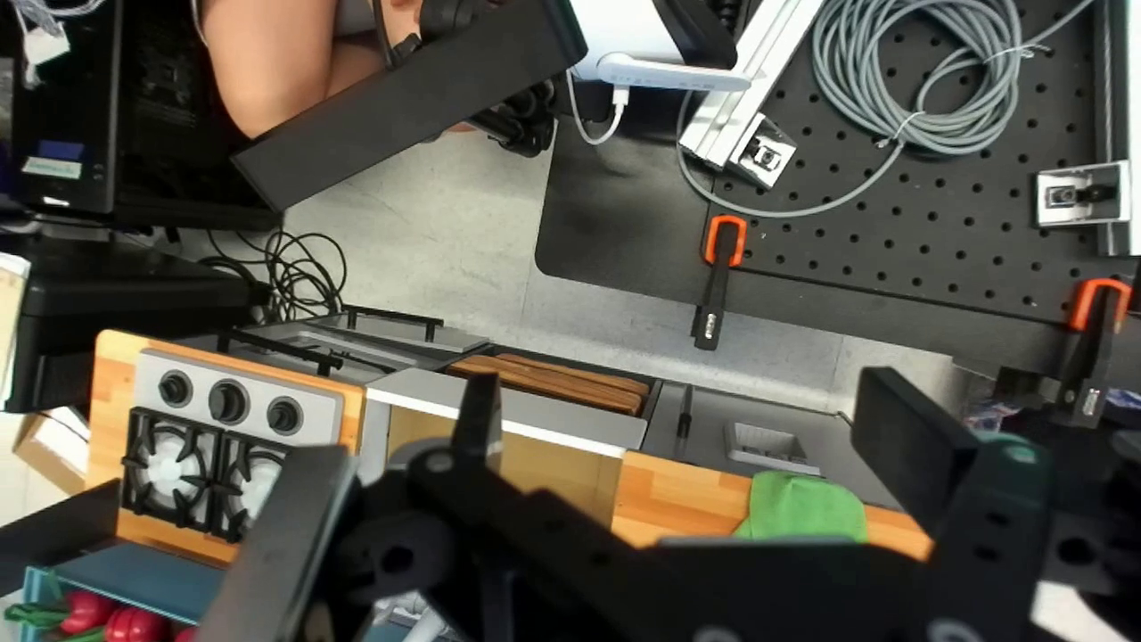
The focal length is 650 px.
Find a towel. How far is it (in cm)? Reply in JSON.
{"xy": [798, 514], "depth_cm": 70.1}
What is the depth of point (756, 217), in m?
0.537
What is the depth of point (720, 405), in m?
1.150
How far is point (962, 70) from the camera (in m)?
0.490
